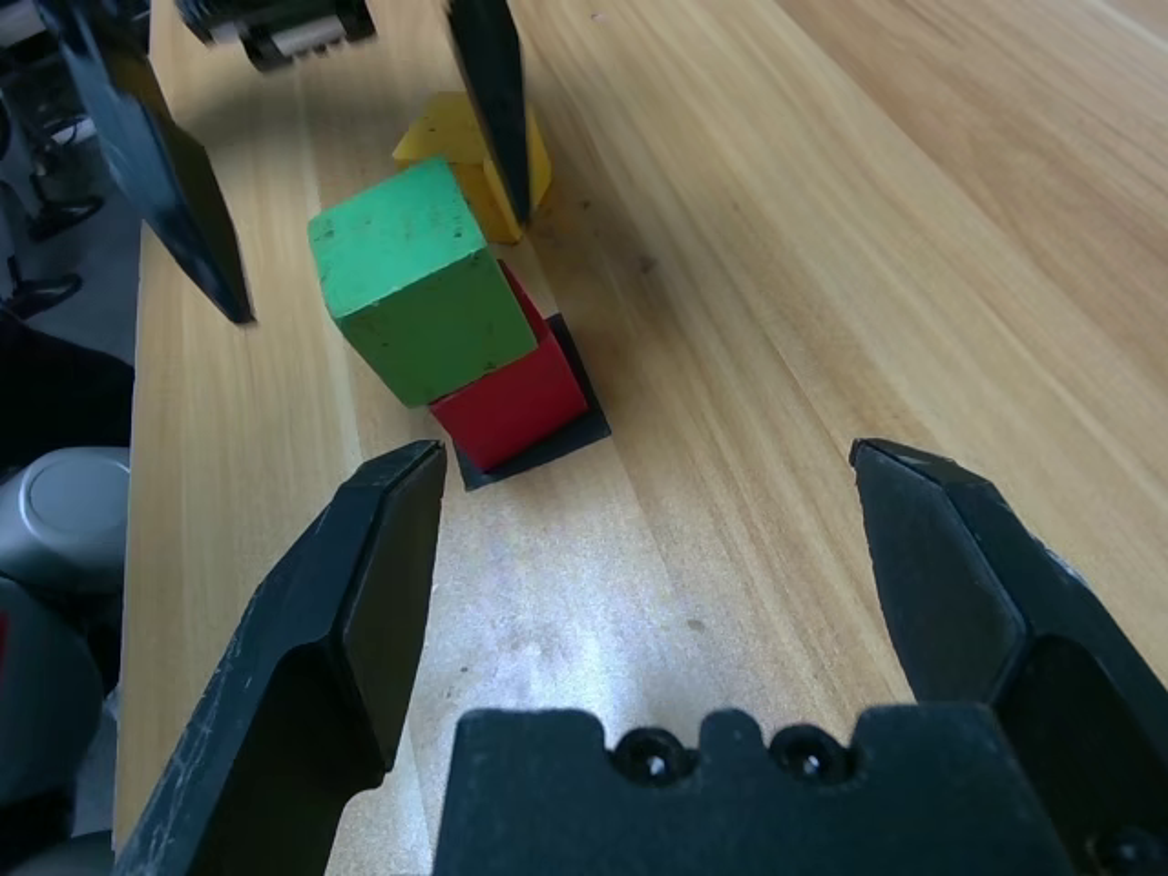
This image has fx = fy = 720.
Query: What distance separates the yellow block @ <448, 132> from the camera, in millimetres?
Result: 264
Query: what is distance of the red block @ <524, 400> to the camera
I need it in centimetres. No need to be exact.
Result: 22
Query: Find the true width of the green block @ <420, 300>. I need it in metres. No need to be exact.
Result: 0.04
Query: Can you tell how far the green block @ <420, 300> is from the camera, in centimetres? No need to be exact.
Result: 18
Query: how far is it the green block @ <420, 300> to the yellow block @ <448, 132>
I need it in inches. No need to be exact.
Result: 5
